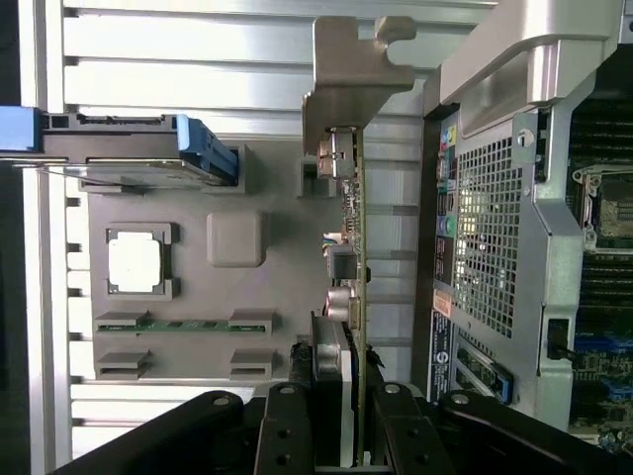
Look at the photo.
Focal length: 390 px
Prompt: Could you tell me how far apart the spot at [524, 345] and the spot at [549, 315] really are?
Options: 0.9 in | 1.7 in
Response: 0.9 in

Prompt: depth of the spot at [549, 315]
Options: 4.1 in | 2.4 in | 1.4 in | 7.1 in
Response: 7.1 in

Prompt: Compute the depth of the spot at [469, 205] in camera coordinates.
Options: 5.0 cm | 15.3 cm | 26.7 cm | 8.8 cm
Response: 26.7 cm

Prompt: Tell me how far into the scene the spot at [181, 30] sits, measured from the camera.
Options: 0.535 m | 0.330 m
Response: 0.330 m

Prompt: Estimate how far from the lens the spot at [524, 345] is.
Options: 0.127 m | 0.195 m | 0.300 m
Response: 0.195 m

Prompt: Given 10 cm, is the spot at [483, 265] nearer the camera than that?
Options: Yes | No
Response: No

